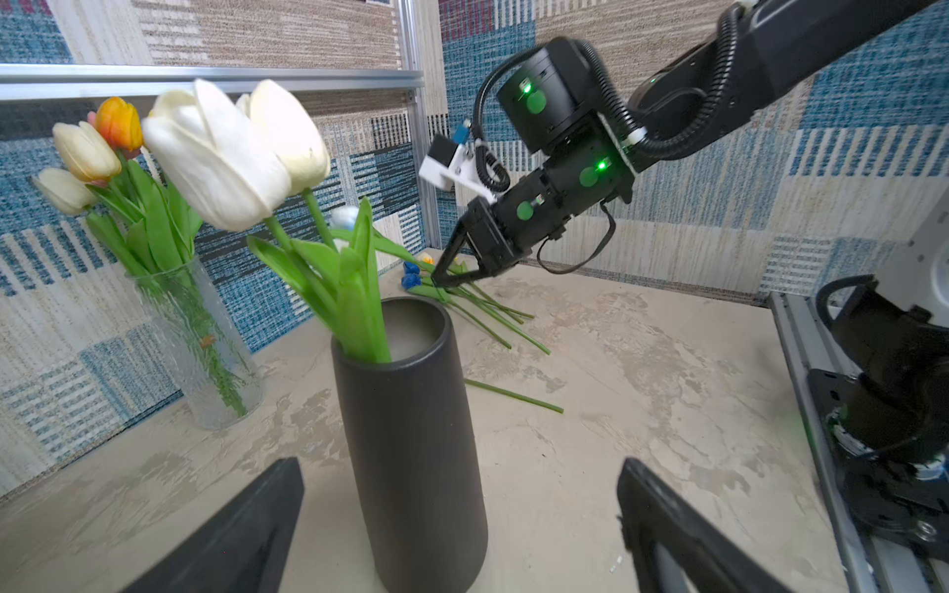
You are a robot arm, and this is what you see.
If you spun the picture half a turn, which of the white tulip at (x=219, y=161) or the black vase would sit lower in the frame?
the white tulip
In a horizontally mirrored copy of this shot, the black vase sits on which side of the yellow-headed tulip at (x=116, y=116), right or left?
left
A tight bounding box around the white tulip at (x=219, y=161) must grow to also include the black vase. Which side edge has to be pushed outward, the left or right one?
right
If this photo were printed across a two-page spread, which page would the white tulip at (x=219, y=161) be on, left or right?
left
Would the yellow-headed tulip at (x=116, y=116) mostly fit inside a crop of the image's left half?
yes
If the black vase were perfectly sharp in this shot, would any blur on the white tulip at (x=219, y=161) come from it being in front of the focus or behind the focus?
in front of the focus
